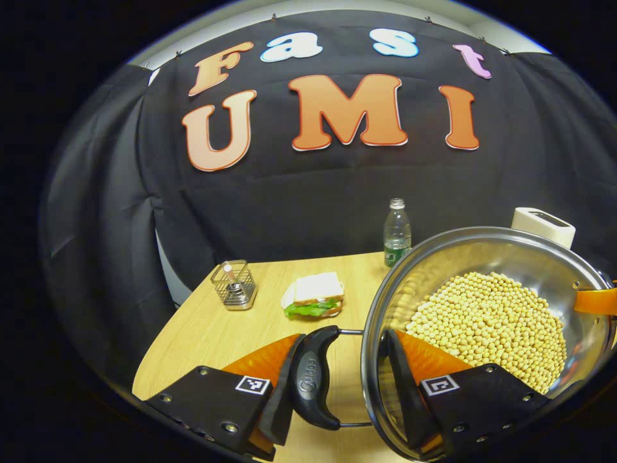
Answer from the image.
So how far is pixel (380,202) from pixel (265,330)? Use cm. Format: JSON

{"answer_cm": 53}

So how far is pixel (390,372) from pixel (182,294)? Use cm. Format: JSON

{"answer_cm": 100}

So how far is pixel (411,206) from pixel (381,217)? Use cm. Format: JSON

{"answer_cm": 11}

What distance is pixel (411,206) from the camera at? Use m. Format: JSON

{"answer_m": 0.61}

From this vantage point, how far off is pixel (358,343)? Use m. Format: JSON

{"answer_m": 0.28}

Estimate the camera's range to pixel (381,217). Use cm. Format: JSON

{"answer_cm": 65}

